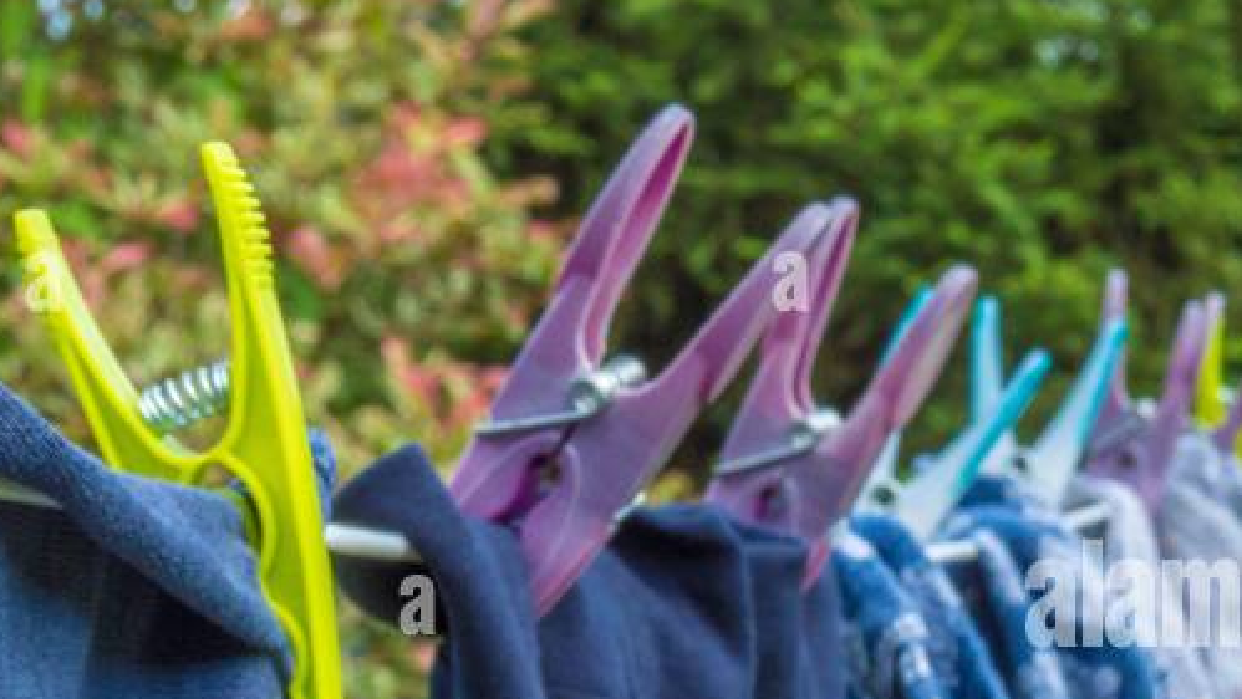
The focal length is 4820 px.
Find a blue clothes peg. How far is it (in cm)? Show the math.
Pixel: (974, 439)
Edge pixels: (909, 528), (999, 299)
Size in the image = √((999 − 909)² + (528 − 299)²) = 246 px
True size ≈ 6.1 cm
Distance from the camera = focal length × true size ÷ size in the image = 4820 × 6.1 ÷ 246 = 119.5 cm
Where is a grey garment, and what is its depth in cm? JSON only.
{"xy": [1168, 633], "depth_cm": 121.5}
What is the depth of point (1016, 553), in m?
1.127
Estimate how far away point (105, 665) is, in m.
0.878
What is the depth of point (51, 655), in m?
0.858
